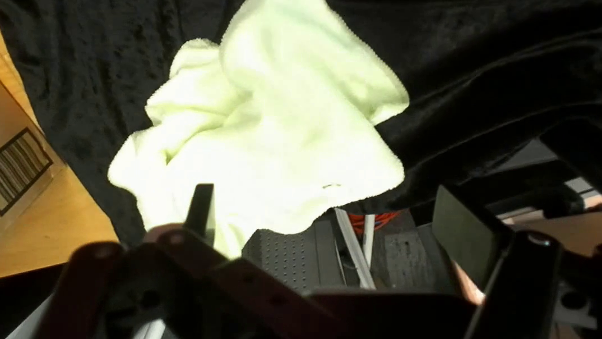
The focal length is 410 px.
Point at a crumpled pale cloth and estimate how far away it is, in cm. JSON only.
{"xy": [281, 105], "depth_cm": 28.2}
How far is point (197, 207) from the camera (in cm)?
13.4
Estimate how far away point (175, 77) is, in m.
0.305
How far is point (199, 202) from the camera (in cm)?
13.8
